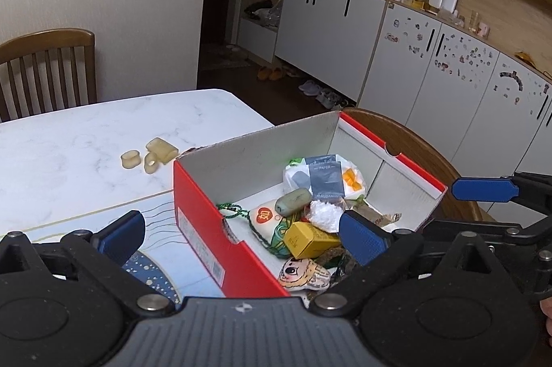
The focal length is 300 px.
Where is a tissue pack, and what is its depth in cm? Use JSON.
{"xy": [327, 178], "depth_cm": 40.8}
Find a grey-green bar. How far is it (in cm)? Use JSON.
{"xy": [293, 199], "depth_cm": 36.1}
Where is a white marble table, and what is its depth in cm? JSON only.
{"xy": [23, 163], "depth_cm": 41.4}
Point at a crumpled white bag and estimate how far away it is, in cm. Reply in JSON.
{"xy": [325, 215], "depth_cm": 34.0}
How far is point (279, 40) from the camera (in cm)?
266.7
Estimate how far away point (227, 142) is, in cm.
35.5
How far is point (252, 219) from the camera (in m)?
0.363
